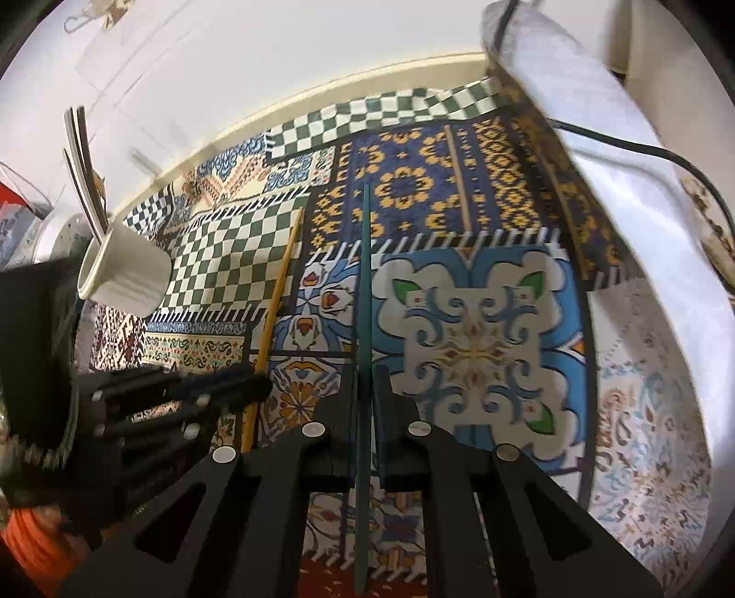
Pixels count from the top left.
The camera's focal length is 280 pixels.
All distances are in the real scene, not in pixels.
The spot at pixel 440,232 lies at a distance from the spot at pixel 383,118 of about 13.4 cm.
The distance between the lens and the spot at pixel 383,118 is 21.6 cm.
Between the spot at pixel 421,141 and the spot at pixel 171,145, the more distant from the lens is the spot at pixel 171,145.
